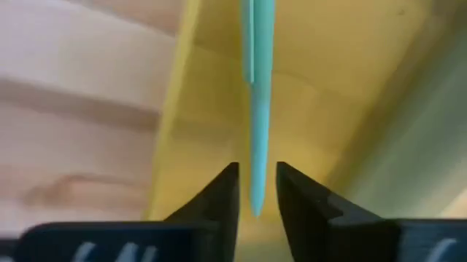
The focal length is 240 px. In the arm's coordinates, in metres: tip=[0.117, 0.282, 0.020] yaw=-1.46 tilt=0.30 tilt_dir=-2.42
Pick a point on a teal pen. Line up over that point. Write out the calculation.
Teal pen: pixel (257, 109)
Going straight down, the gripper lands at: (248, 138)
Gap right in the picture ≈ 0.004 m
Gap up in the picture ≈ 0.018 m
Picture right, in the arm's axes = (cos(yaw), sin(yaw)) = (cos(-1.46), sin(-1.46)) = (0.111, -0.994)
Picture up, in the arm's axes = (-sin(yaw), cos(yaw)) = (0.994, 0.111)
Move = gap right · picture right + gap up · picture up = 0.004 · (0.111, -0.994) + 0.018 · (0.994, 0.111) = (0.018, -0.002) m
Goal = tip + move = (0.117, 0.282) + (0.018, -0.002) = (0.135, 0.280) m
Length of the move = √(0.018² + (-0.002)²) = 0.018 m
Lined up to begin with (within 0.02 m)? 0.018 < 0.02, so yes
